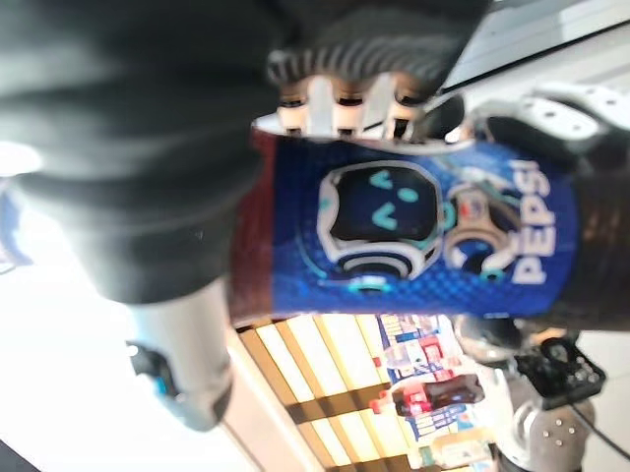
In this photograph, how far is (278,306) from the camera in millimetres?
95

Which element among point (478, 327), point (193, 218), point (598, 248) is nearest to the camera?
point (193, 218)

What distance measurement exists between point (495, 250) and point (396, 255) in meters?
0.027

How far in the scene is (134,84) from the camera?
4.4cm

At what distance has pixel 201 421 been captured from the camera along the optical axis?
0.094 metres

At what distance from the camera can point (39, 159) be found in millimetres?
51

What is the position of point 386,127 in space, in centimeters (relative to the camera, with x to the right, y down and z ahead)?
(3.7, -5.3, 13.4)

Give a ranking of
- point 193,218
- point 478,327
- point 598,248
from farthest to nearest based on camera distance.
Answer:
point 478,327
point 598,248
point 193,218

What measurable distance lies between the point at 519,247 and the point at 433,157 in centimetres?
3.4

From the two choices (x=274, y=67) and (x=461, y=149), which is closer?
(x=274, y=67)

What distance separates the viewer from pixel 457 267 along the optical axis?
3.41 inches

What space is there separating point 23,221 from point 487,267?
0.129 metres

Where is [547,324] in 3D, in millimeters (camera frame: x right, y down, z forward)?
(80, 24, 101)

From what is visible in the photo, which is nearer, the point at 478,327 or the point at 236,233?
the point at 236,233

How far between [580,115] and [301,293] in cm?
10.0

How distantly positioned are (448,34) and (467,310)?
0.074 m

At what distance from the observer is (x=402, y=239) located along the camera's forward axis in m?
0.083

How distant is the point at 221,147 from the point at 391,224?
0.158 feet

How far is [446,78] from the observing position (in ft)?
0.290

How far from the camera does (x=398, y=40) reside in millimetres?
68

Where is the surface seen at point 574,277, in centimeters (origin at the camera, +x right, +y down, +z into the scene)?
(7.8, 0.8, 8.8)

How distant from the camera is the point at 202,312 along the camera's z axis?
7.6cm

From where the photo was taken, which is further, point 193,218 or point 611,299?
point 611,299
